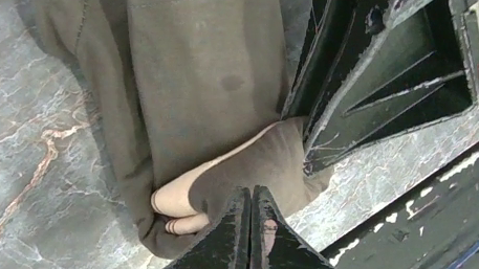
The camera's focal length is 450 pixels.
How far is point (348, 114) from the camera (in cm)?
18.5
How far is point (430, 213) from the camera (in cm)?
29.3
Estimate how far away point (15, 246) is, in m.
0.17
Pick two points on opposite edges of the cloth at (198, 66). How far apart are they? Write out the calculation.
Physical size ≈ 8.5 cm
Edges: (86, 79), (284, 57)
Size in the image = √((284 - 86)² + (79 - 57)²) = 199 px
